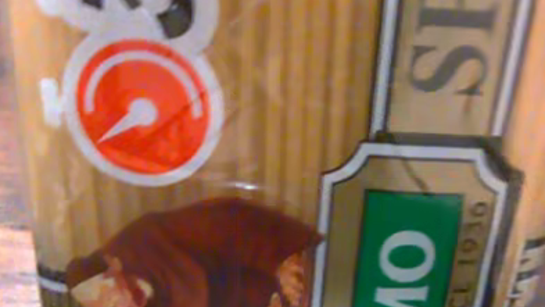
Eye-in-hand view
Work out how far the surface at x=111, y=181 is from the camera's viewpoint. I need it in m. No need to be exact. Depth: 0.06 meters.
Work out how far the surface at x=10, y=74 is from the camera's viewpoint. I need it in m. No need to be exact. Depth: 0.10 meters.
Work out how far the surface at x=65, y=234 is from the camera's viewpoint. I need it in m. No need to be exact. Depth: 0.06 meters.
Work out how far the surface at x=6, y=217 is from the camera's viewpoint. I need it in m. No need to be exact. Depth: 0.11 meters.
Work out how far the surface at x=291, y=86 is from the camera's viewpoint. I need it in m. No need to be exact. Depth: 0.06 meters.
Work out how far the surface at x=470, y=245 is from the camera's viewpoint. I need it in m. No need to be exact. Depth: 0.06 meters.
